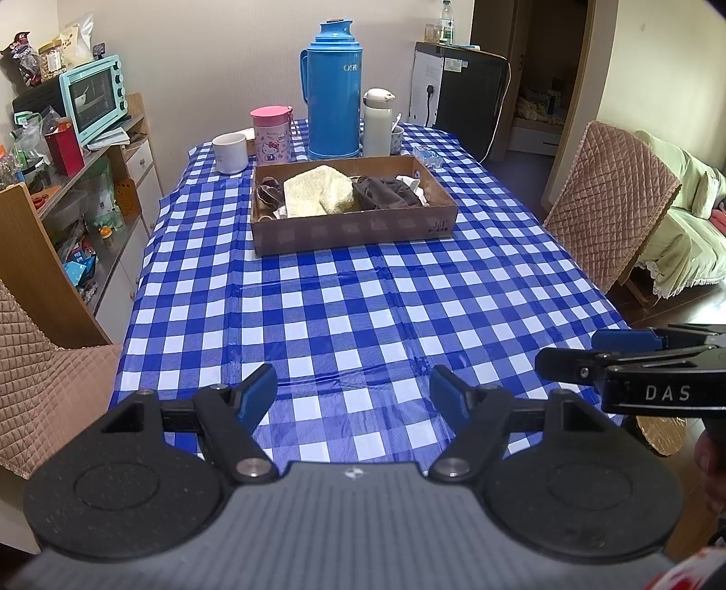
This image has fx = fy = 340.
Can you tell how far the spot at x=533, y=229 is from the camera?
24.4 in.
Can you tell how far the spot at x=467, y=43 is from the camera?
46.4 in.
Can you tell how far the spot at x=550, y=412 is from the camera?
2.9 in.
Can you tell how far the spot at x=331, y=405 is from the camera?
13.7 in.
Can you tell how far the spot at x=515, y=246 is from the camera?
22.5 in.
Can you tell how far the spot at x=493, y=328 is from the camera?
17.0 in.
